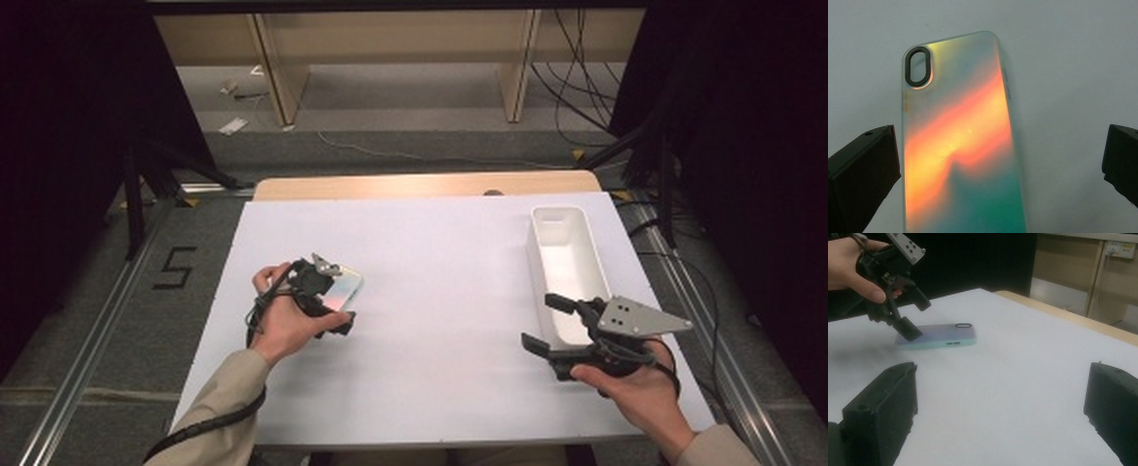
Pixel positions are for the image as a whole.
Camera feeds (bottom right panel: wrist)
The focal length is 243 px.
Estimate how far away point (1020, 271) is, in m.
1.492
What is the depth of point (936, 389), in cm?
32.8
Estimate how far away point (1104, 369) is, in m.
0.089
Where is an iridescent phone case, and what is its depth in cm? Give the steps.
Position in the image: (939, 335)
Edges: (895, 339), (975, 333)
Size in pixels = √((975 − 895)² + (339 − 333)²) = 80 px
Actual size ≈ 14.9 cm
Distance = focal length × actual size ÷ size in pixels = 243 × 14.9 ÷ 80 = 45.3 cm
